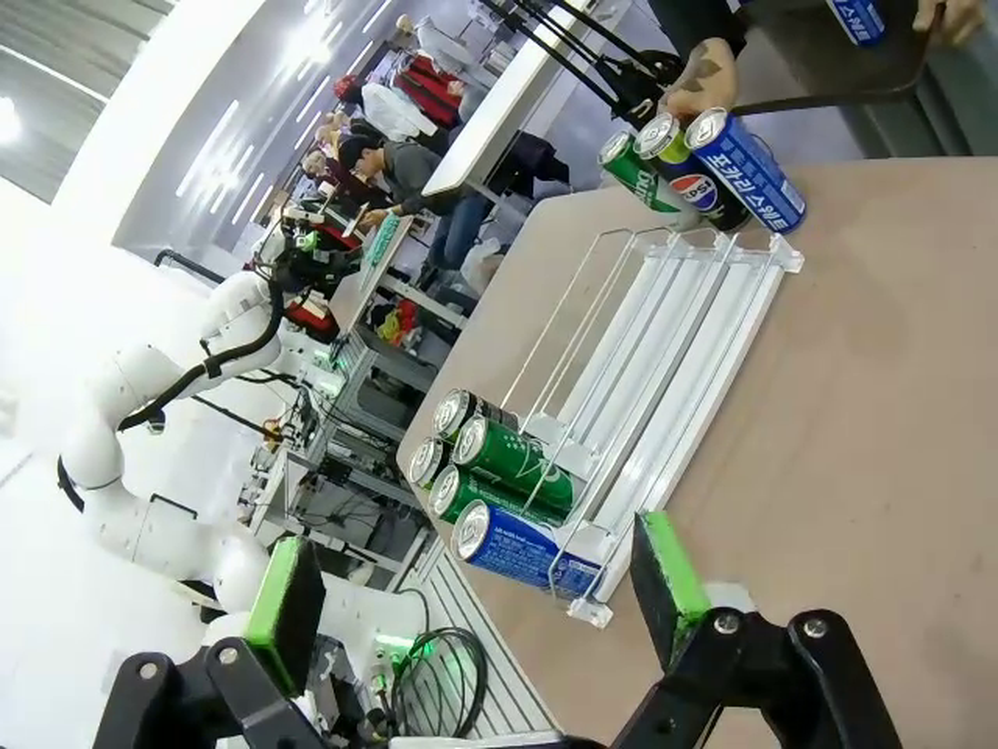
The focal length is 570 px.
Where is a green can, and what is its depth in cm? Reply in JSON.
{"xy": [490, 448], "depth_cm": 50.2}
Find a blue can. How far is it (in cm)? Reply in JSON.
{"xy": [719, 139], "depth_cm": 42.7}
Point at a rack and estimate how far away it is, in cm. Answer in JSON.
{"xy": [626, 428], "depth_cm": 55.8}
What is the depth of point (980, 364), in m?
0.28
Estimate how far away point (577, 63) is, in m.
1.73
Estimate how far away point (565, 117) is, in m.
3.96
